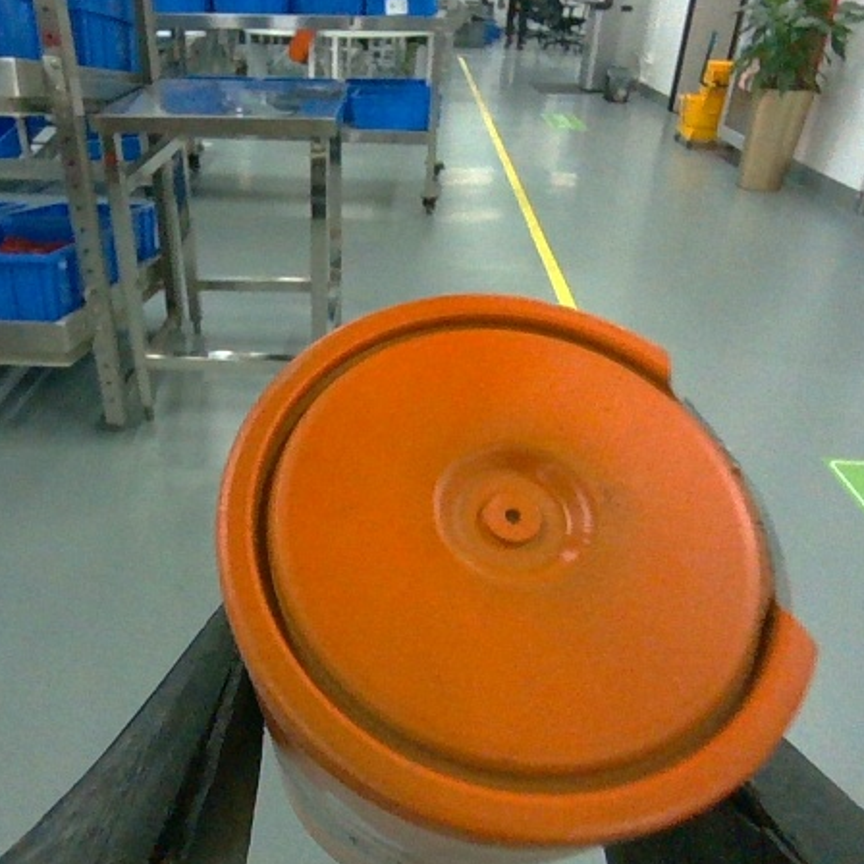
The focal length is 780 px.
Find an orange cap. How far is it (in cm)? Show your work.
Location: (504, 567)
Endpoints: (245, 663), (747, 493)
Size in the image = √((747 − 245)² + (663 − 493)²) = 530 px
Real size ≈ 4.5 cm
Depth = focal length × real size ÷ size in the image = 780 × 4.5 ÷ 530 = 6.6 cm
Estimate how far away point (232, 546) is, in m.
0.067
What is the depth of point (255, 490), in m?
0.067
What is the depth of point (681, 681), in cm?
6.3
